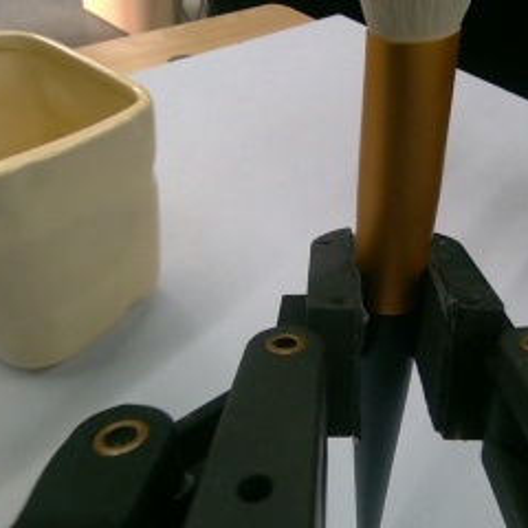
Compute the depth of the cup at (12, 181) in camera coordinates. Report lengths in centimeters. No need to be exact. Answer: About 14 centimeters.
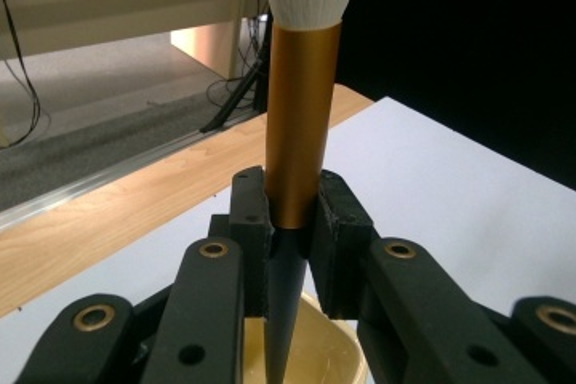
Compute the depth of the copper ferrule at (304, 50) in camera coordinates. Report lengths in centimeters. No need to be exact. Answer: About 7 centimeters.
